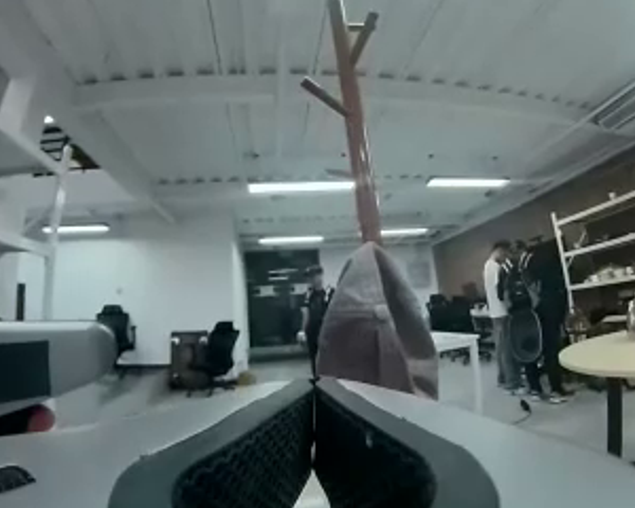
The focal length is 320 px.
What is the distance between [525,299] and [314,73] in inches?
97.54

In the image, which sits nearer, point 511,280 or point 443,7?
point 443,7

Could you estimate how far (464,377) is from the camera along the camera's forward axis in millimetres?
3686

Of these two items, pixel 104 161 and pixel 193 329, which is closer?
pixel 104 161

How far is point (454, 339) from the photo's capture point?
2.46 metres

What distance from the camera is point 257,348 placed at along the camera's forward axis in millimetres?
4873

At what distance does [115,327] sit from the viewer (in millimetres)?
4092

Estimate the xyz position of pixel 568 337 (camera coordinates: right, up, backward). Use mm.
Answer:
(2655, -933, -2897)

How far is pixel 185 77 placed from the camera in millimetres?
2007

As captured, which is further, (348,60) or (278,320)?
(278,320)

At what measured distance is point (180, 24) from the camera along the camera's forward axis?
1565 millimetres

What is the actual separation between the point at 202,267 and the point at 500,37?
13.958 ft

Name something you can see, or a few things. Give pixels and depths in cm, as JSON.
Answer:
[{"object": "cap", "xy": [375, 320], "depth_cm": 28.2}]

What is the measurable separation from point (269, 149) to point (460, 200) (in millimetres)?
2768

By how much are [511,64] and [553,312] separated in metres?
2.23

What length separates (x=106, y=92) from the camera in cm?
190.9

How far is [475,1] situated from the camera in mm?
1487

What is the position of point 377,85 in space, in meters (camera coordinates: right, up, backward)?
(0.467, 1.270, -2.211)
